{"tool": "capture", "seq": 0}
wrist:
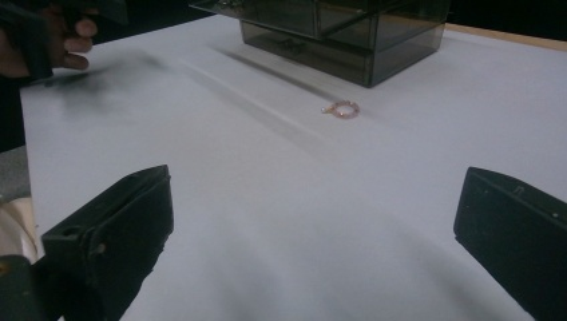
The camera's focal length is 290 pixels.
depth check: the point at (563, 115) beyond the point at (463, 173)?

Yes

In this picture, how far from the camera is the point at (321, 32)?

0.219 meters

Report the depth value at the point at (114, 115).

0.296 meters

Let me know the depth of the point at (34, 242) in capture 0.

0.190 meters

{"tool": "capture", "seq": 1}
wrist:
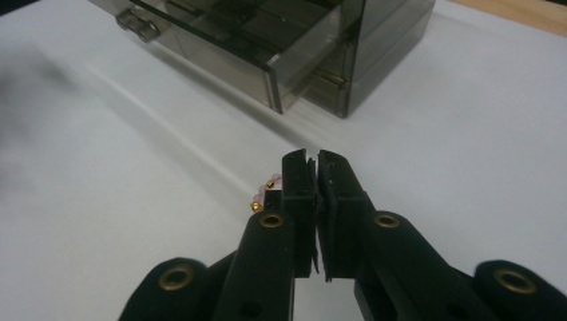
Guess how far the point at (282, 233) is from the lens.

0.065 meters

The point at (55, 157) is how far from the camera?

0.236 meters

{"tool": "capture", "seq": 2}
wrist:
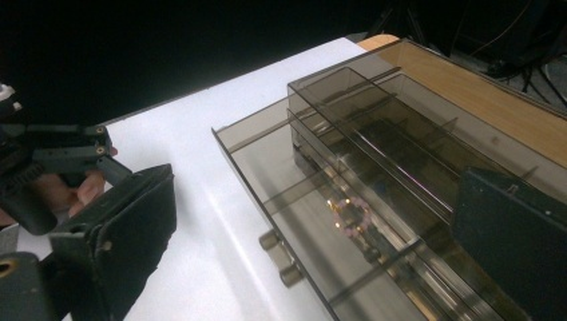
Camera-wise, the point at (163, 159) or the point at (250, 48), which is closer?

The point at (163, 159)

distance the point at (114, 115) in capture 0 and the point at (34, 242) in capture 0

0.146 meters

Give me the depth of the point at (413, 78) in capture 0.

0.304 meters

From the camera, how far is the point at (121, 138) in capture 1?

0.242 meters

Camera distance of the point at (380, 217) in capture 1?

0.071 meters

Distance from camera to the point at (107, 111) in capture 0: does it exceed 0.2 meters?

Yes

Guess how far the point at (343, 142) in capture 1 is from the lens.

0.224 meters

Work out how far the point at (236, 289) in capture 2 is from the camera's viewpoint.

0.241 meters

